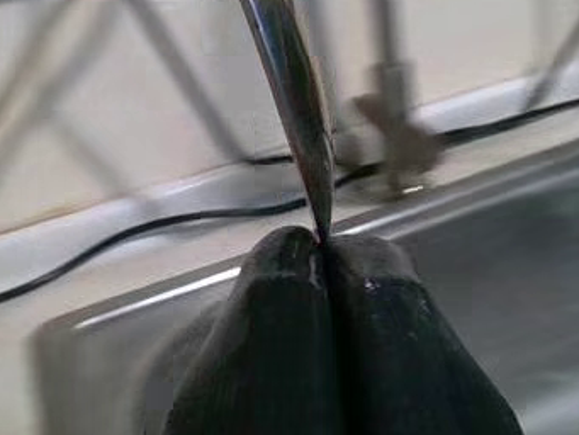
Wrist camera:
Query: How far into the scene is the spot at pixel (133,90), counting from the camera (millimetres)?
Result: 444
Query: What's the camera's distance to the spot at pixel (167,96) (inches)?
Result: 17.9
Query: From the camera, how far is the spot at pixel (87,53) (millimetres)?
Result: 425
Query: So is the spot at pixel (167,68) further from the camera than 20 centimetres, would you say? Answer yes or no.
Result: yes
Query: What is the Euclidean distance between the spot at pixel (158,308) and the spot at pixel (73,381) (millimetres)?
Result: 67
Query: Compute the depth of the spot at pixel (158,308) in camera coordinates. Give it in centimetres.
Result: 38.9
